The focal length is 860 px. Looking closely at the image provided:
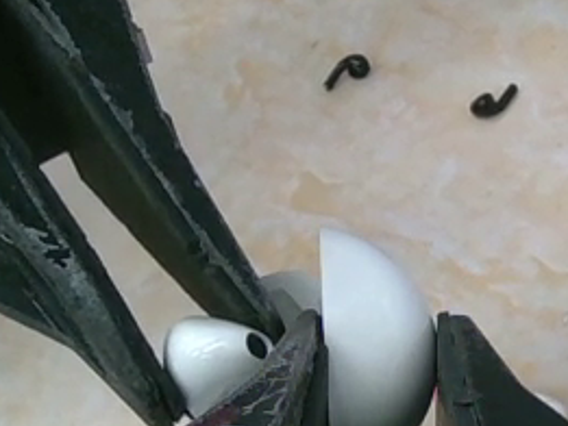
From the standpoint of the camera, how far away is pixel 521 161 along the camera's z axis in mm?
472

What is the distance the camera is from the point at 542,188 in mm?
456

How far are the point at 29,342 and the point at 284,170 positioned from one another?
172 mm

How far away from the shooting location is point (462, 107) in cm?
51.2

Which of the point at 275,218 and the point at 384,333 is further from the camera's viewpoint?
the point at 275,218

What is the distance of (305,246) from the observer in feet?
1.57

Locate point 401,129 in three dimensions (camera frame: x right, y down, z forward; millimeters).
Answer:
(72, -51, 515)

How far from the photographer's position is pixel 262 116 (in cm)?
55.8

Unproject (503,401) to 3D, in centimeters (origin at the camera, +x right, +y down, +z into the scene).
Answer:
(2.6, 2.2, 9.9)

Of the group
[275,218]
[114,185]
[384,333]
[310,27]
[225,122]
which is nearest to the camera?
[384,333]

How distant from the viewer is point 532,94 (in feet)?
1.65

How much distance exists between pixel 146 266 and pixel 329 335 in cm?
38.4

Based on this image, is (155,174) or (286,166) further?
(286,166)

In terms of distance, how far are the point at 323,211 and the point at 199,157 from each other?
101 mm

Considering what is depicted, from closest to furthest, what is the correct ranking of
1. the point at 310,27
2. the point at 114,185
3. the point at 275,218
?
1. the point at 114,185
2. the point at 275,218
3. the point at 310,27

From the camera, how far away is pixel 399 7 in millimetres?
587

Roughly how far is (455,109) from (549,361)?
181 mm

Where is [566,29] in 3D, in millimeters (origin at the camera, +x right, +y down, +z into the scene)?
(181, -118, 527)

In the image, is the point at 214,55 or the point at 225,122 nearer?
the point at 225,122

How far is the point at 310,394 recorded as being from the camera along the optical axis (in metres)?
0.12

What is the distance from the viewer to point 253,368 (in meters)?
0.13

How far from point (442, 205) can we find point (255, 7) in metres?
0.25

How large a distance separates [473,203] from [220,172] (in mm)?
161
